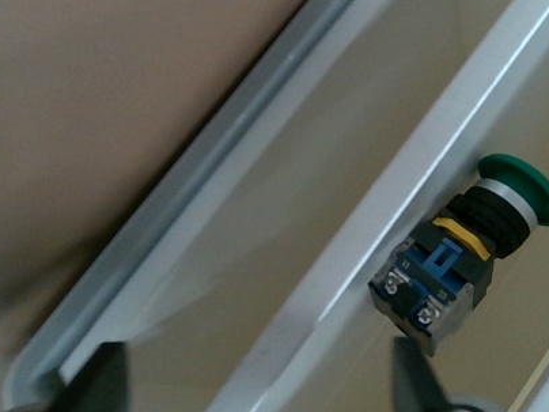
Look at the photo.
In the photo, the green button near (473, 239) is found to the right of the gripper.
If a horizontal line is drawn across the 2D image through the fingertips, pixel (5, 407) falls below it.
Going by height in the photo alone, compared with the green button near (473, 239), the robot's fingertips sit lower.
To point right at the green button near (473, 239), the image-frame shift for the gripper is up.
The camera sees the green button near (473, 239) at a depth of 18.2cm.
